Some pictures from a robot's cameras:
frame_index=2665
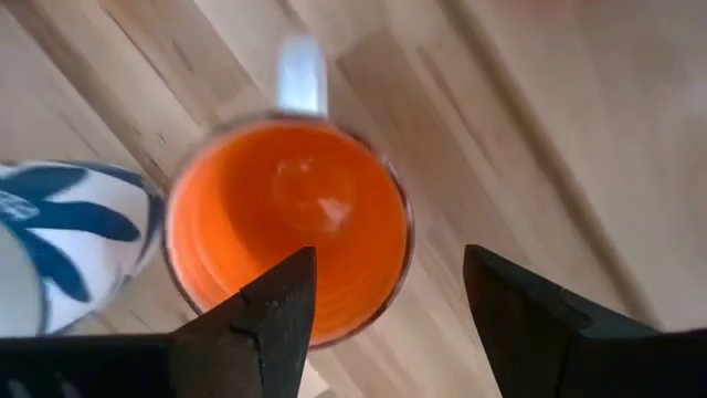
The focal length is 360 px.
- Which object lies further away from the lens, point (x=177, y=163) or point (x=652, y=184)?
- Point (x=177, y=163).
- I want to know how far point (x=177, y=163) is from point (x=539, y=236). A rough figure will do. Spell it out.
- Twenty-four centimetres.
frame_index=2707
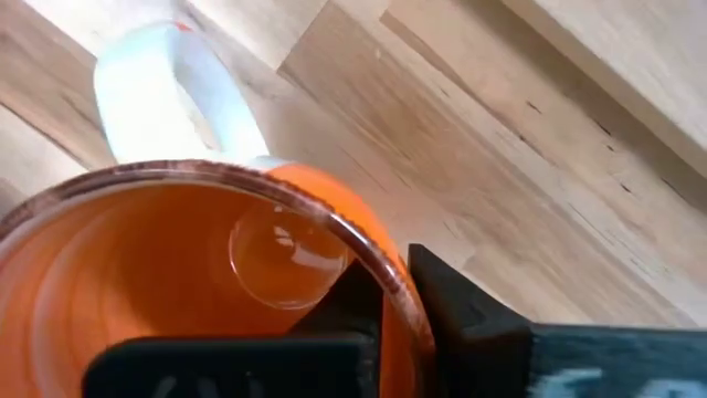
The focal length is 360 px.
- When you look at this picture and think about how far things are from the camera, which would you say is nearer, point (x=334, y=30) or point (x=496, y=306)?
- Point (x=496, y=306).
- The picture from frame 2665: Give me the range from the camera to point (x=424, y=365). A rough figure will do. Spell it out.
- Twenty-five centimetres.
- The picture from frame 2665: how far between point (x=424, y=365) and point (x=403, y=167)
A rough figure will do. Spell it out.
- Fourteen centimetres.
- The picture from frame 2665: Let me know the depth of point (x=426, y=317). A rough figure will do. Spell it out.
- Twenty-five centimetres.
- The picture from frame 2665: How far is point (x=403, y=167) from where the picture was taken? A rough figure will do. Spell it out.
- Twenty-three centimetres.
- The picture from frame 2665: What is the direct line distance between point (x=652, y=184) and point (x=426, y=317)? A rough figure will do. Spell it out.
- Fifteen centimetres.
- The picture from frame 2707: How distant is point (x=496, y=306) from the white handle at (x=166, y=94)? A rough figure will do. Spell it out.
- Sixteen centimetres.
